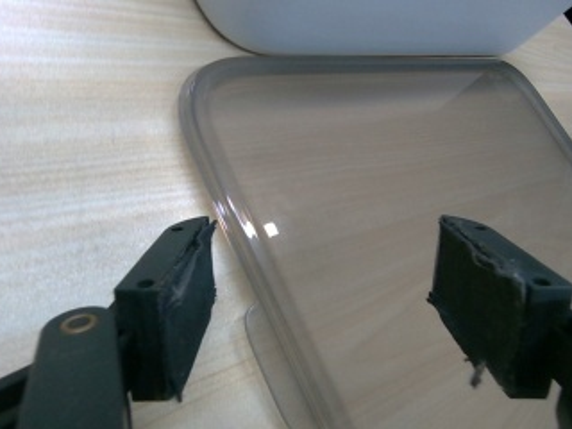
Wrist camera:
Between the surface at <410, 285> and the surface at <77, 177>, the one that comes first in depth is the surface at <77, 177>.
The surface at <77, 176> is at a depth of twelve centimetres.
The Euclidean distance from the surface at <410, 285> to the surface at <77, 176> measures thirteen centimetres.
The real-world distance between the surface at <138, 229> and the surface at <15, 152> is approximately four centimetres.
In camera coordinates, the surface at <15, 152> has a depth of twelve centimetres.
